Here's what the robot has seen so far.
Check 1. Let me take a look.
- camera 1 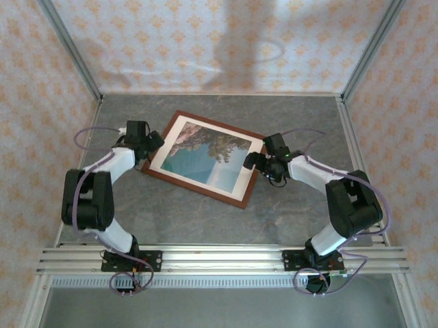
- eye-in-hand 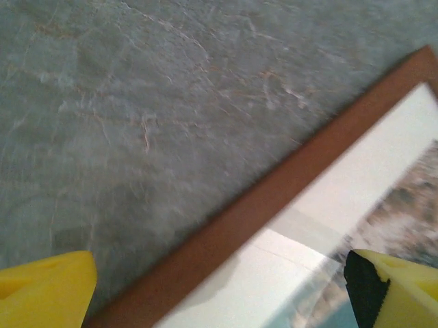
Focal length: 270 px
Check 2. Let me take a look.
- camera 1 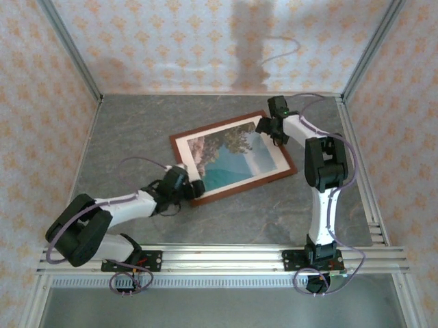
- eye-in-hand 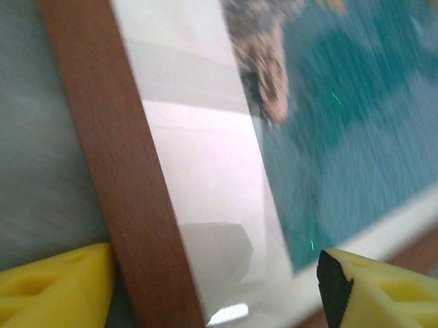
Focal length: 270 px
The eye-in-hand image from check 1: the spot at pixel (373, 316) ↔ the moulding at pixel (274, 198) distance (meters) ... 0.09
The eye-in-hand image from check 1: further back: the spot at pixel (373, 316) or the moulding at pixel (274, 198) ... moulding at pixel (274, 198)
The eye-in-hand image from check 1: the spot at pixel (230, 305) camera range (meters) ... 0.16
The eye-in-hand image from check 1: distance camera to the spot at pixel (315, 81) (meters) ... 0.20
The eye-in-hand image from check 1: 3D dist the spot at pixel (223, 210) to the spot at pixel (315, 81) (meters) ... 0.12
